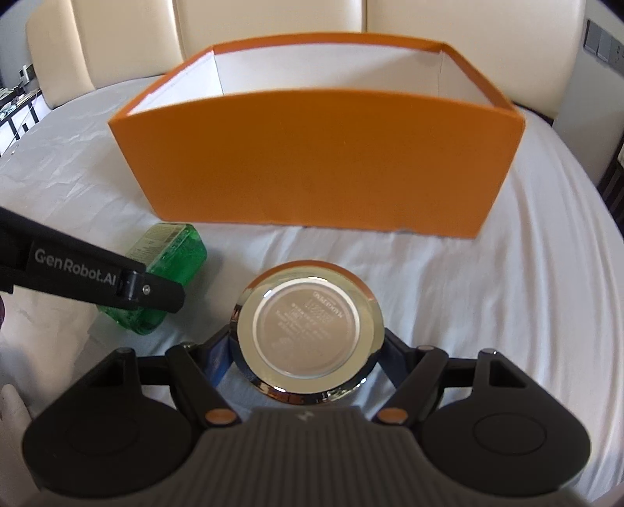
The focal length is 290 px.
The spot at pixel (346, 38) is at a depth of 24.4 centimeters.
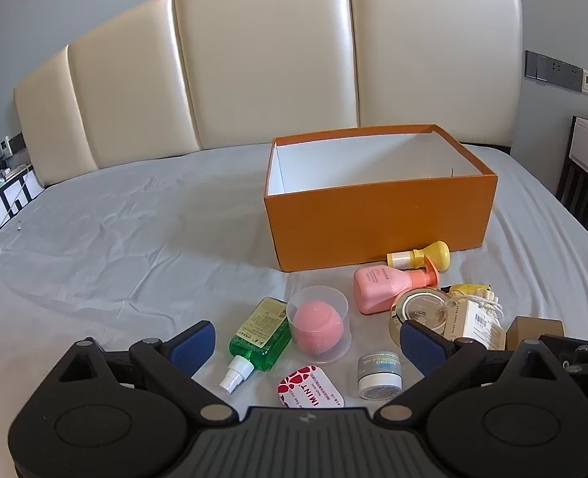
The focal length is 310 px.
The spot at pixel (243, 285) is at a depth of 40.1 centimeters.
